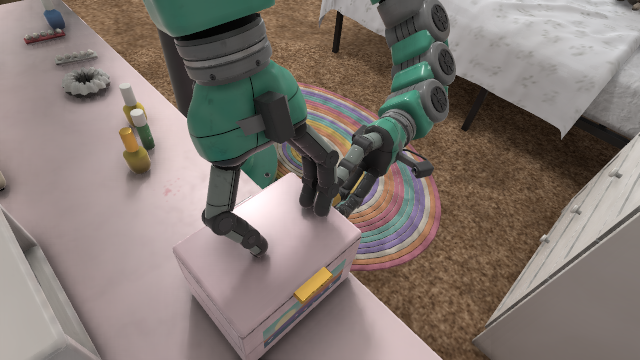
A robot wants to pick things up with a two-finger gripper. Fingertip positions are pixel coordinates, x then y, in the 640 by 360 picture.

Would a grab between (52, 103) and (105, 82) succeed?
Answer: No

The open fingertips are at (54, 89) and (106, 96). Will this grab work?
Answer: Yes

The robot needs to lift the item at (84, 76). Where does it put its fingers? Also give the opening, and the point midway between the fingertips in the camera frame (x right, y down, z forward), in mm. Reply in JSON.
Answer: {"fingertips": [[59, 93], [115, 79]], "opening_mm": 90, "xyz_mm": [-404, -164, 616]}

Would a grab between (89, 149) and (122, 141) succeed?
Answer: No

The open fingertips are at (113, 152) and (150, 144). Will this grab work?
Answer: Yes

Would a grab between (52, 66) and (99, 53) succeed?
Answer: Yes

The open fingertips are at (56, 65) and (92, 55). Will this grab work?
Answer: No

